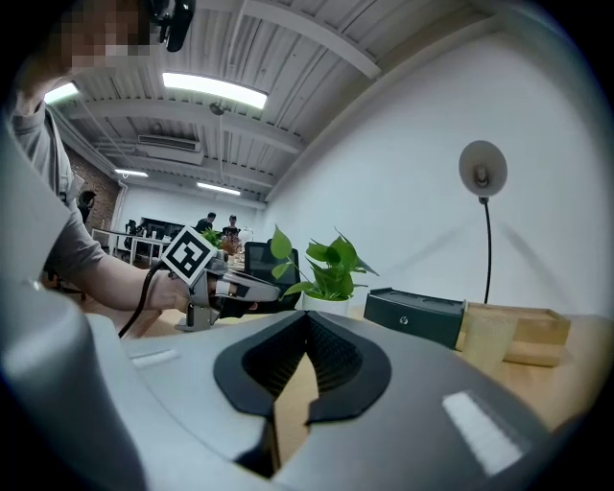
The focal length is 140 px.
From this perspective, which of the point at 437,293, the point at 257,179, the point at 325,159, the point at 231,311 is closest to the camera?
the point at 231,311

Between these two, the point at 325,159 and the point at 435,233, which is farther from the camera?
the point at 325,159

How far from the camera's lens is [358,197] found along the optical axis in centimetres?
117.7

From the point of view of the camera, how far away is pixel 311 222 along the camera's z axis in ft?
6.04

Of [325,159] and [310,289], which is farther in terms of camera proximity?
[325,159]

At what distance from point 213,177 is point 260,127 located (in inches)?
119.64

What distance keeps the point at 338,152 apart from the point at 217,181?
443.1 cm

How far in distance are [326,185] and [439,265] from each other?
139.1cm

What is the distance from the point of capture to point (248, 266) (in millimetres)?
1002

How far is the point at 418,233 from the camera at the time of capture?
0.70 m

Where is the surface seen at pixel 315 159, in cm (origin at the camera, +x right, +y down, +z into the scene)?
(11.4, -122.7, 200.3)

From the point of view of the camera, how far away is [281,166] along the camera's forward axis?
10.960ft

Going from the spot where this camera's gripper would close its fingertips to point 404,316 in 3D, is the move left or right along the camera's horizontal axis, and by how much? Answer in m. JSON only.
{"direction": "right", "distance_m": 0.227}

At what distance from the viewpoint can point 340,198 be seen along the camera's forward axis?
1394 mm

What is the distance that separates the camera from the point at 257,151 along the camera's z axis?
2841 millimetres

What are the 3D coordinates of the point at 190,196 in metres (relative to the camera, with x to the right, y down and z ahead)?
(-3.804, -1.476, 3.850)

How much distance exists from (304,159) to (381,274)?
2.30 meters

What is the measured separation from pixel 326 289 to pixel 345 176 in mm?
1352

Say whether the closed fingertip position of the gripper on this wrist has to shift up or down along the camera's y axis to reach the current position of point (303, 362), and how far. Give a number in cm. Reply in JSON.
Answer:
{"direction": "down", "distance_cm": 12.9}

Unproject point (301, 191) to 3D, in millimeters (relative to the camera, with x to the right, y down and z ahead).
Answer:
(-93, -807, 2256)

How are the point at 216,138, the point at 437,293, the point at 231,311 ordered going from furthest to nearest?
the point at 216,138
the point at 437,293
the point at 231,311

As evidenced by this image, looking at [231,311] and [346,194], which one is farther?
[346,194]

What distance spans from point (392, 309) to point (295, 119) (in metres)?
2.68

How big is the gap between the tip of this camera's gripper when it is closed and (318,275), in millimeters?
167

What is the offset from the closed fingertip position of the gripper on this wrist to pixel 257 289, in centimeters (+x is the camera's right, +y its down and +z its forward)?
(-7.2, 2.2, 10.9)

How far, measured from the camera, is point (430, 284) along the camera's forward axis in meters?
0.60

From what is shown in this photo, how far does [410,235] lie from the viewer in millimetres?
746
